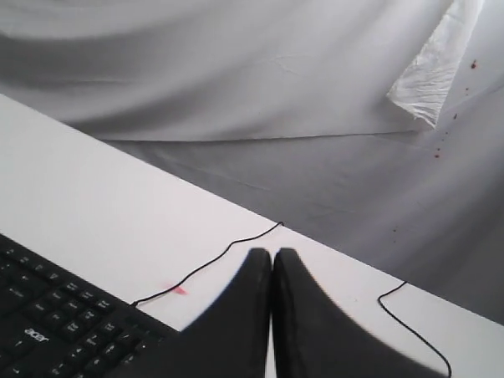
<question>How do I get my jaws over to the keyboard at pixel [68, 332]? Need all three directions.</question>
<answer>Travel 170 millimeters to the left, 171 millimeters down and 192 millimeters forward.</answer>
